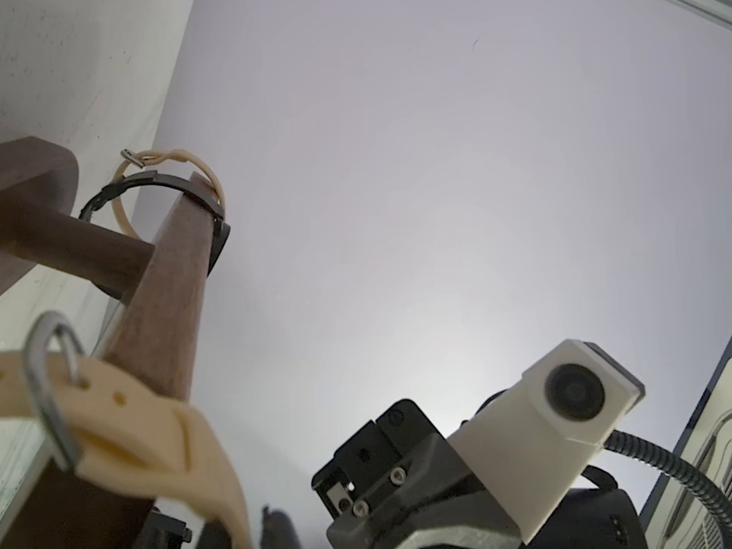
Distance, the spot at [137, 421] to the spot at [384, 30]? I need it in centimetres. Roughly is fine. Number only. 73
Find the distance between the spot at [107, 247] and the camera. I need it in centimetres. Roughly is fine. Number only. 15
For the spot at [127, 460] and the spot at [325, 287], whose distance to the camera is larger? spot at [325, 287]
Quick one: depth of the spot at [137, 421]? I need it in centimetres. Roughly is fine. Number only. 8
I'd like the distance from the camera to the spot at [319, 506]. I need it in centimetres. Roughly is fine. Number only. 86
